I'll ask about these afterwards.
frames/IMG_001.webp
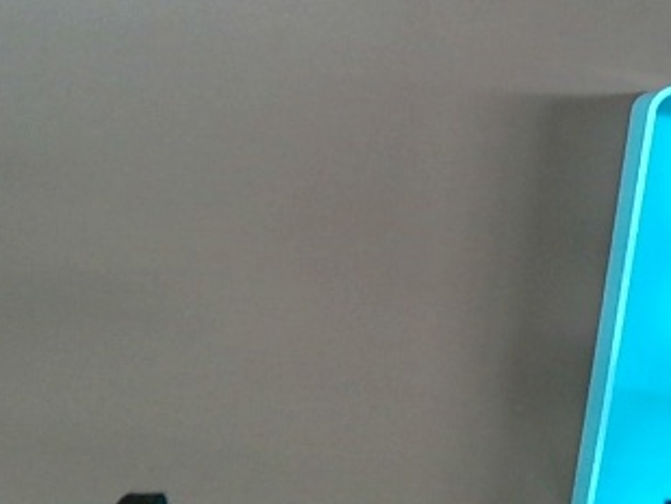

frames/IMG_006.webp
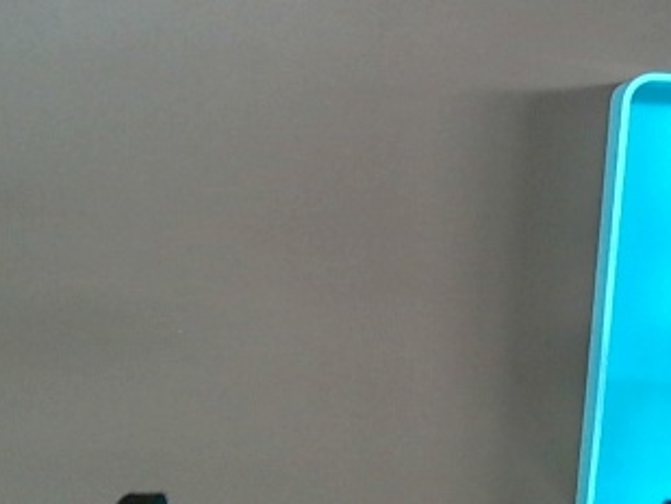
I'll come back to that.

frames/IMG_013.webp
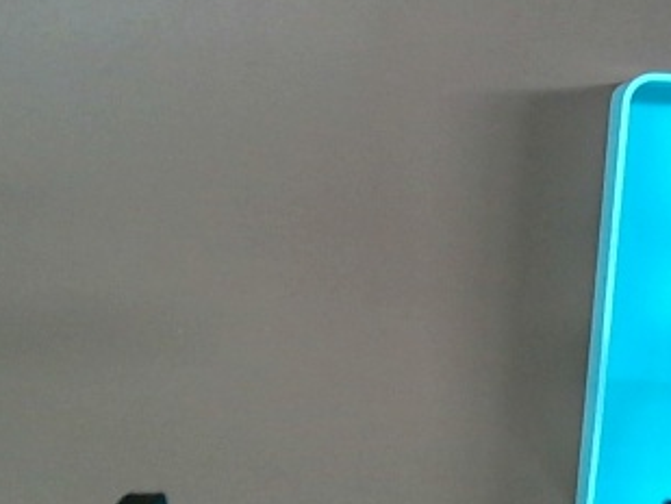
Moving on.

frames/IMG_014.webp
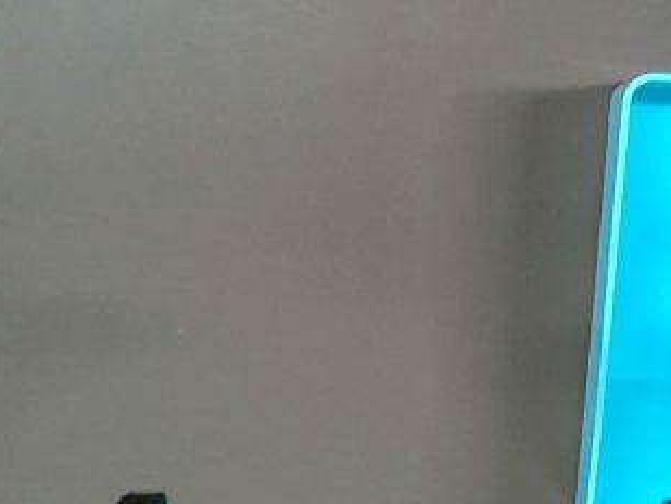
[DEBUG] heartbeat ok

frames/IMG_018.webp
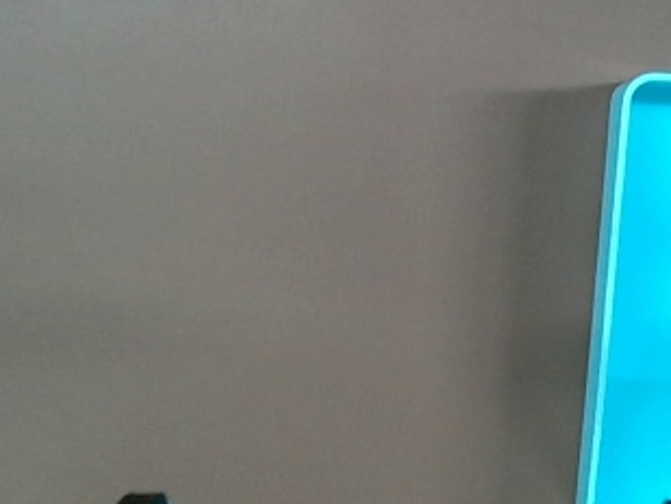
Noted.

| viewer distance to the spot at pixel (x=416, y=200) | 50.1 centimetres |
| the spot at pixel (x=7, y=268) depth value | 55.5 centimetres |
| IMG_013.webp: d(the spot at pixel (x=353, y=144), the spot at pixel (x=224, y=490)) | 24.1 centimetres |
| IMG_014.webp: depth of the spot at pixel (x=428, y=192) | 49.8 centimetres |
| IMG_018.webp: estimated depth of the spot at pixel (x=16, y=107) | 52.9 centimetres |
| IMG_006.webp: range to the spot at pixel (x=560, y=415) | 51.8 centimetres |
